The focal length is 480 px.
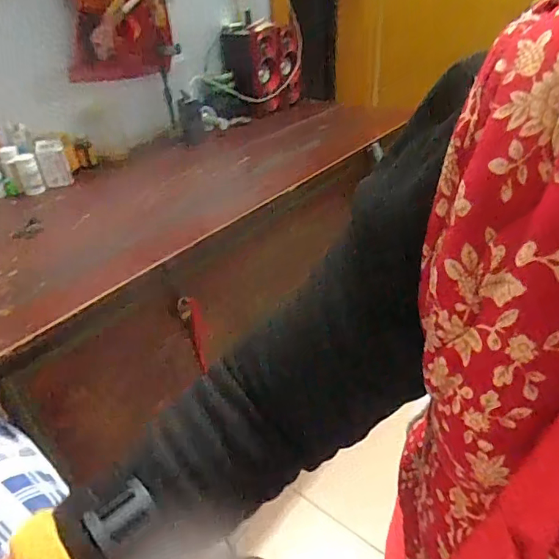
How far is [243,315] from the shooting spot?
1.04 meters

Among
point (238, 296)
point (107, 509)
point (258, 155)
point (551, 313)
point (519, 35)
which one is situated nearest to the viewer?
point (551, 313)

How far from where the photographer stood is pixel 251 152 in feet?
4.47

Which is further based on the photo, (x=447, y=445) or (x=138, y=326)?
(x=138, y=326)

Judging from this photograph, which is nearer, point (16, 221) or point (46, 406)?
point (46, 406)

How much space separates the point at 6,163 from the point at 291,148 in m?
0.75

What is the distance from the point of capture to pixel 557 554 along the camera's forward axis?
0.526 ft

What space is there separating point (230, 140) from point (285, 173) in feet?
0.70

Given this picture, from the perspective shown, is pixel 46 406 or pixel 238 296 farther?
pixel 238 296

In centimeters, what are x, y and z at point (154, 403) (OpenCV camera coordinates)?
(-24.3, 24.1, 92.9)

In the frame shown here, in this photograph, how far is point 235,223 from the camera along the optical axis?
992mm

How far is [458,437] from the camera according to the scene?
0.631 ft

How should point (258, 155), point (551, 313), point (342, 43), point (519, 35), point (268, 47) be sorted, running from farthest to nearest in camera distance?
point (342, 43)
point (268, 47)
point (258, 155)
point (519, 35)
point (551, 313)

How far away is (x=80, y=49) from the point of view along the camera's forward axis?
121.4 cm

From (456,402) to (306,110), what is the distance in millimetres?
1834

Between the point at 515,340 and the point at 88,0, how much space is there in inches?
59.22

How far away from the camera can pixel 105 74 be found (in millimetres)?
1287

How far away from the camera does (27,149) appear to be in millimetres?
1159

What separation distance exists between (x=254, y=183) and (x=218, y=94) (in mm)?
399

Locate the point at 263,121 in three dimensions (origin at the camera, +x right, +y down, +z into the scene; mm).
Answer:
(-54, -553, 1667)

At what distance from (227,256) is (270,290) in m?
0.15

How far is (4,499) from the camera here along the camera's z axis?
614 mm

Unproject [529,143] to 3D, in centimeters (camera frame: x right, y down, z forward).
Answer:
(8.5, -4.6, 16.2)
